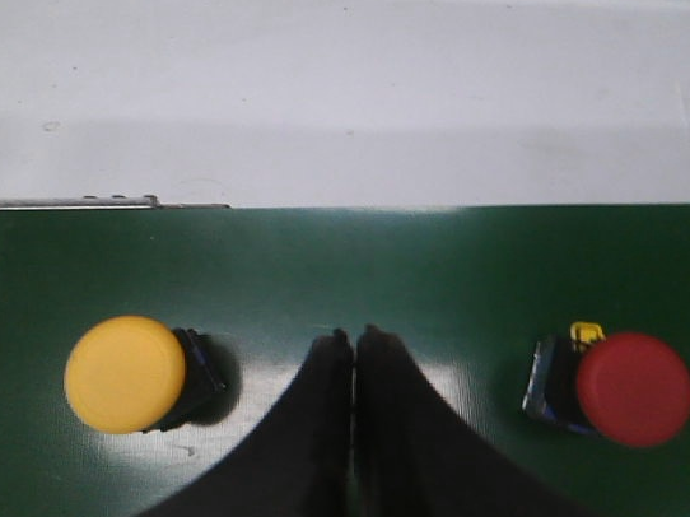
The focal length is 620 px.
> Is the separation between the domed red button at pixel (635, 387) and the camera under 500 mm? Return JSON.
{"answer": true}
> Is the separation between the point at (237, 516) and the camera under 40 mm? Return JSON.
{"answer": false}
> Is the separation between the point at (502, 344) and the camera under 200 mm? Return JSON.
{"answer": false}
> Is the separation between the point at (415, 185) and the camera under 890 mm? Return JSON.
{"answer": true}
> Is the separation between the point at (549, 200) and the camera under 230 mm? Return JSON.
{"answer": false}
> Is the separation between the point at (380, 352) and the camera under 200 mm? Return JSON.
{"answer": true}
